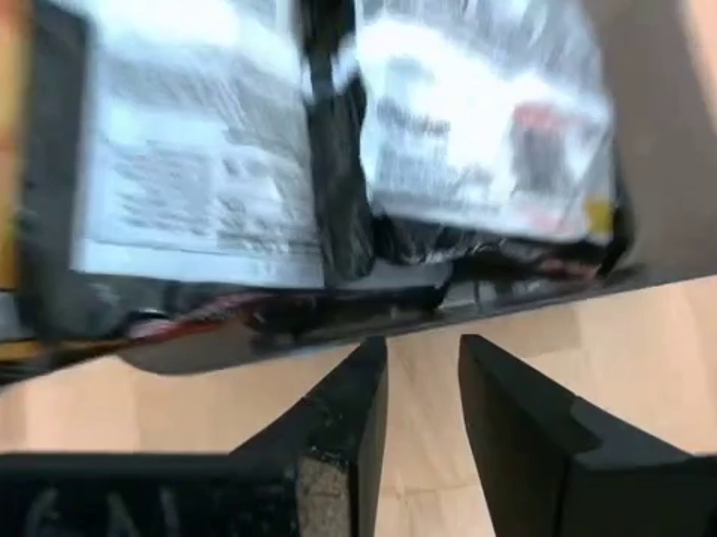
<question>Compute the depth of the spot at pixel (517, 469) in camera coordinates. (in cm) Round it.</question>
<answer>About 7 centimetres.</answer>
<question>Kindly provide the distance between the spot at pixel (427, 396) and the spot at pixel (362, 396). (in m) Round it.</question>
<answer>Around 0.13 metres.</answer>
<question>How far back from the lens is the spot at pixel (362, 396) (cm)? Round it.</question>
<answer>It's 7 centimetres away.</answer>
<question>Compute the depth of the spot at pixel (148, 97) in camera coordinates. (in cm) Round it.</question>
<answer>It's roughly 10 centimetres from the lens.</answer>
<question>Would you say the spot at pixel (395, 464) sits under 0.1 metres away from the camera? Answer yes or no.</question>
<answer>no</answer>
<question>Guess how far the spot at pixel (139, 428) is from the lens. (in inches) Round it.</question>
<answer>About 8 inches.</answer>
